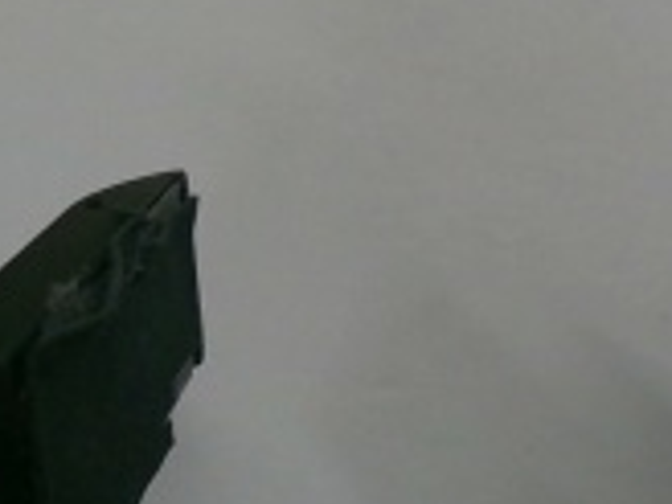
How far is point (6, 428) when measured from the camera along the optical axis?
6.8 cm

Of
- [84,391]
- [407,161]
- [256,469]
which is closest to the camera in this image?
[84,391]

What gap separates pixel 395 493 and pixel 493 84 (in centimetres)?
7.1

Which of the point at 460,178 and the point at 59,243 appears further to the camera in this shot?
the point at 460,178

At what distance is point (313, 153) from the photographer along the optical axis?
0.485 feet

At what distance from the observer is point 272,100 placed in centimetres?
15.3

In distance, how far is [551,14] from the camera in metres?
0.159

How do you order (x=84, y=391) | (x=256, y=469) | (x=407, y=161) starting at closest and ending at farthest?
(x=84, y=391), (x=256, y=469), (x=407, y=161)

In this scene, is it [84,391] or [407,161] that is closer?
[84,391]

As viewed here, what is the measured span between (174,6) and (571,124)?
0.247 feet

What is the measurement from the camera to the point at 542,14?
6.26 inches

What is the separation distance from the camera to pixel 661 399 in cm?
12.5

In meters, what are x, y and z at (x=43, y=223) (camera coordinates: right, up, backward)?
(-0.045, 0.005, -0.145)

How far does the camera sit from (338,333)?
0.134 meters

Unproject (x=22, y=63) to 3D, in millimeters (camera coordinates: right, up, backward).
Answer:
(-54, 33, -160)

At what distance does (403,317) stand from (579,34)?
0.210 feet

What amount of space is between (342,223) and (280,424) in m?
0.033

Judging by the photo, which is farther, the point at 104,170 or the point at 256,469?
the point at 104,170

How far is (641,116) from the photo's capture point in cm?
14.7

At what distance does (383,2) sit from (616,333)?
75mm

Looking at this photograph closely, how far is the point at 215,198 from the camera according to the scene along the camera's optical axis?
5.73 inches

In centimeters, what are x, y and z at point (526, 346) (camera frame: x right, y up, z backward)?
(2.8, -1.4, -13.1)

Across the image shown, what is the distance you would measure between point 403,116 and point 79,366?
0.289 feet
